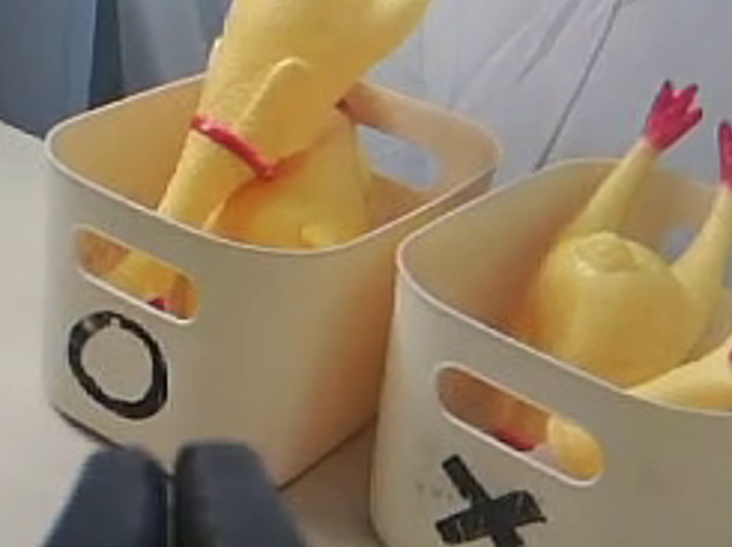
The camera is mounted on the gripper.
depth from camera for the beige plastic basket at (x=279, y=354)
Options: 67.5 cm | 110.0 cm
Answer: 67.5 cm
